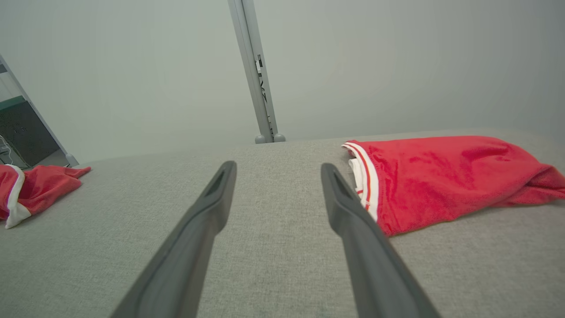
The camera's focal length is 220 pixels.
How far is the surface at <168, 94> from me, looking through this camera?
29.3 in, roughly.
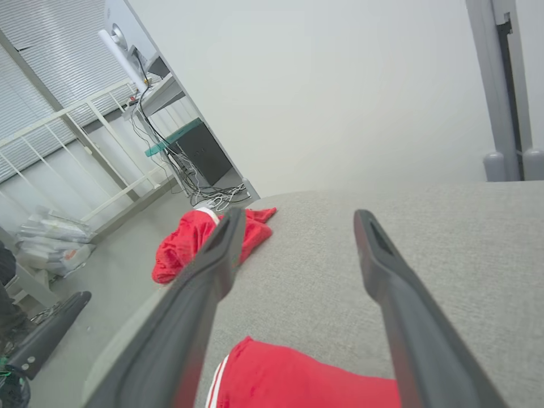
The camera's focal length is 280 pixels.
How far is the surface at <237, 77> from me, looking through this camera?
35.6 in, roughly.
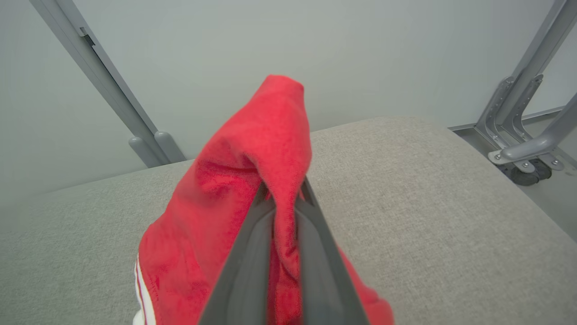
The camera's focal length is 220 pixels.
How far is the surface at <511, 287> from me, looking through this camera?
6.5 in, roughly.
